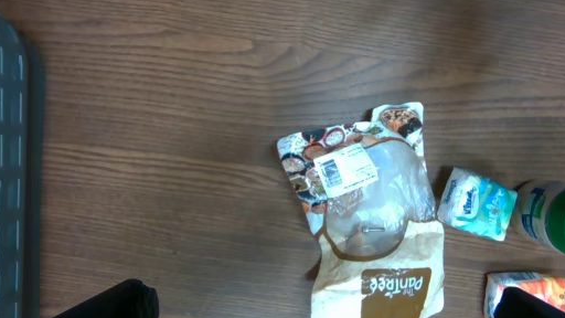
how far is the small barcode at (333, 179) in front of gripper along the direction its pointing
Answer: approx. 0.211 metres
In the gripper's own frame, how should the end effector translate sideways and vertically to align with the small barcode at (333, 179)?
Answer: 0.009 metres right; 0.070 metres down
